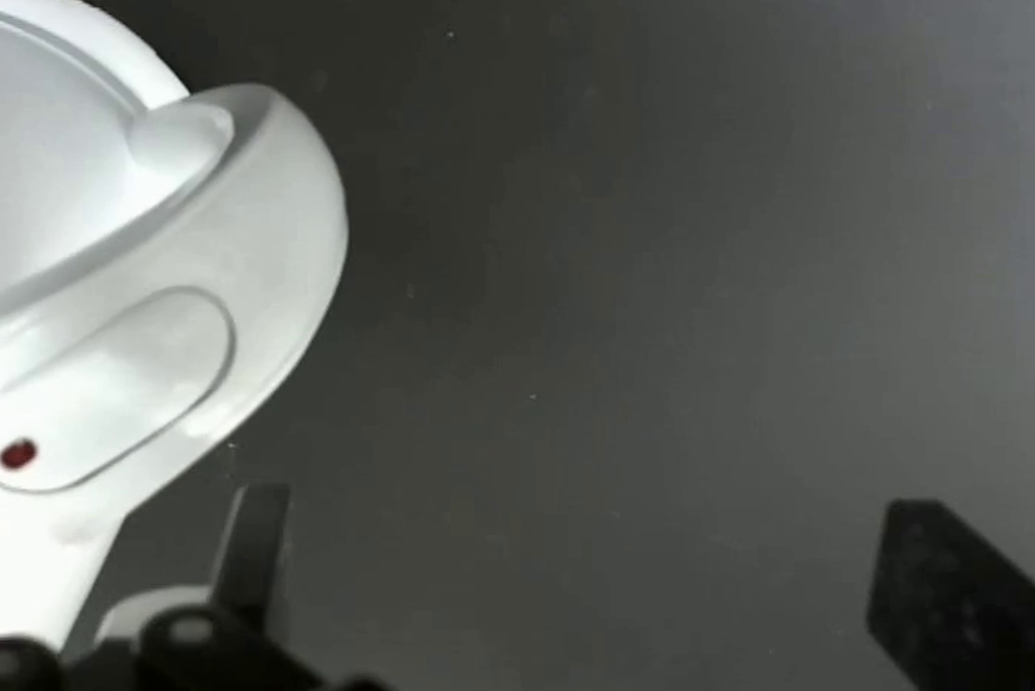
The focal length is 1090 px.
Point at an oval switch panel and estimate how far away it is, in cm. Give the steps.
Position in the image: (126, 382)
Endpoints: (75, 347), (138, 446)
Size in pixels = √((138 − 75)² + (446 − 347)²) = 117 px
Physical size ≈ 1.7 cm
Distance = focal length × physical size ÷ size in pixels = 1090 × 1.7 ÷ 117 = 15.8 cm
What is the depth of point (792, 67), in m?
0.285
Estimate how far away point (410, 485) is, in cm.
36.6
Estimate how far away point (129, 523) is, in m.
0.382
